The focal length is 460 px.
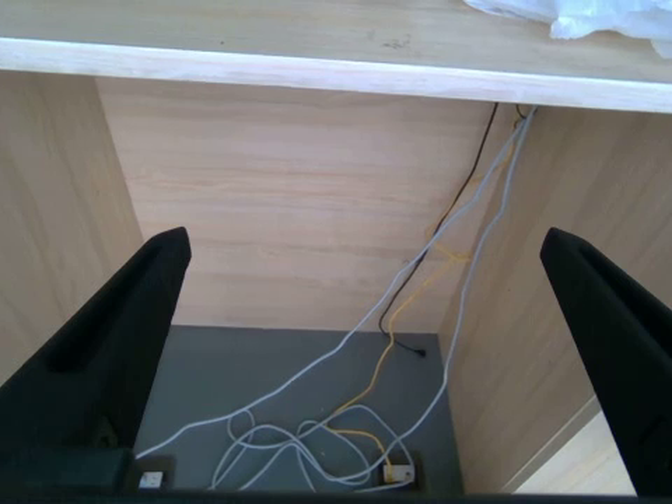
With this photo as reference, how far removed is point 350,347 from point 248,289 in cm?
30.7

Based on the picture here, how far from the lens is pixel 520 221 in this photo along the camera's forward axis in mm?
829

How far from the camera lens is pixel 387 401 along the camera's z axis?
3.761 ft

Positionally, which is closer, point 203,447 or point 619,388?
point 619,388

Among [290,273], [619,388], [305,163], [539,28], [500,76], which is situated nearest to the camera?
[619,388]

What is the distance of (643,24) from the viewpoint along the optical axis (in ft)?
0.878

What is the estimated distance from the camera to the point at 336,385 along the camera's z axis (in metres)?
1.165

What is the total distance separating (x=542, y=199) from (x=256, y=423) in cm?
78.1

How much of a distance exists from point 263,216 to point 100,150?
1.069 ft

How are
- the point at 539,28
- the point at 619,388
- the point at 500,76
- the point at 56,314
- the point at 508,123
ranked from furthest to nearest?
the point at 508,123, the point at 56,314, the point at 539,28, the point at 500,76, the point at 619,388

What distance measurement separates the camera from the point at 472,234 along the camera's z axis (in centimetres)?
101.0

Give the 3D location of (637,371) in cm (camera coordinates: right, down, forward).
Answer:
(5.7, 2.3, 9.0)

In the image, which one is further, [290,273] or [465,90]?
[290,273]

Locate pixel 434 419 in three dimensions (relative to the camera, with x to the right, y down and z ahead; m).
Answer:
(0.237, 0.400, 1.125)

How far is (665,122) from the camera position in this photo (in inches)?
20.36

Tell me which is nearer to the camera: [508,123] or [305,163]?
[508,123]

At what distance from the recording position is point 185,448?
3.450ft

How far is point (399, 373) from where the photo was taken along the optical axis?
3.926 ft

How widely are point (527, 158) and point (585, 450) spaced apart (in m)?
0.465

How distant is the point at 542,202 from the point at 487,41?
1.702ft

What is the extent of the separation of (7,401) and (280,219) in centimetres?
93.4

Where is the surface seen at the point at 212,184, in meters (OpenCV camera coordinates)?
(-0.243, -0.133, 0.940)

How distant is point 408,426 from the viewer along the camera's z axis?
1110 millimetres
